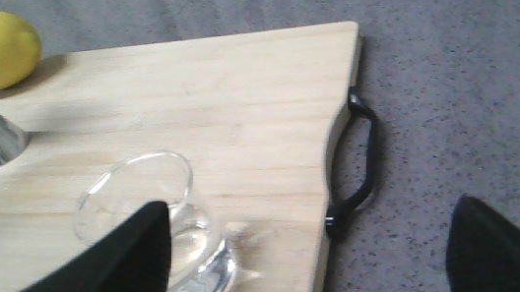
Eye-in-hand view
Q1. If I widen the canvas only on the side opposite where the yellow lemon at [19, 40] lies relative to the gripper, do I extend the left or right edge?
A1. right

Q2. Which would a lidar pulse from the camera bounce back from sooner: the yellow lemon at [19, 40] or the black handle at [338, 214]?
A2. the black handle

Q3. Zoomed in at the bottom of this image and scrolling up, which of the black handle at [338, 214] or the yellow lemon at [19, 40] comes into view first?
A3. the black handle

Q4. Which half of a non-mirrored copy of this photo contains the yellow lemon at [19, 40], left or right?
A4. left

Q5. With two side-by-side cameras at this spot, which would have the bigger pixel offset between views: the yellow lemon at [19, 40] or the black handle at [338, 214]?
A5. the black handle

